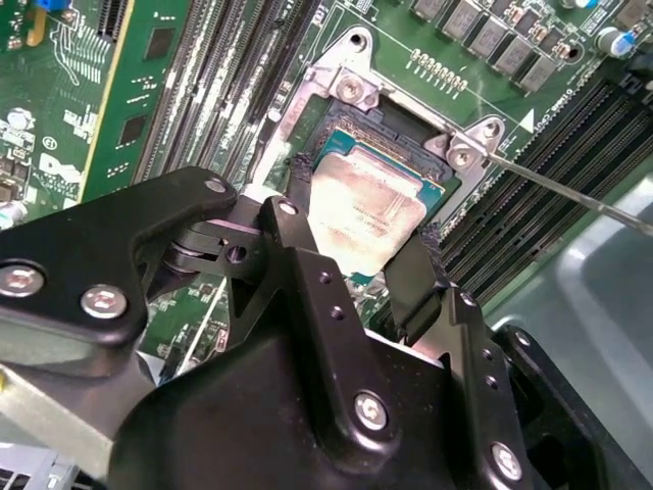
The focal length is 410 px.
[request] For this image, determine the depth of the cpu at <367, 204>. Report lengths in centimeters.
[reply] 14.2
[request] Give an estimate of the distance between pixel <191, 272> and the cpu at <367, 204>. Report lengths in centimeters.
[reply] 6.6
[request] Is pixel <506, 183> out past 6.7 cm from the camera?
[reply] Yes.
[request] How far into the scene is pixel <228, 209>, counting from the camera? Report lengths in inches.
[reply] 4.2
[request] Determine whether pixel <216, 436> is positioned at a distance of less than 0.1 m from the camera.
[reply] Yes.
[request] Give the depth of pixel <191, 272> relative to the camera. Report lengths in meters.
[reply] 0.102
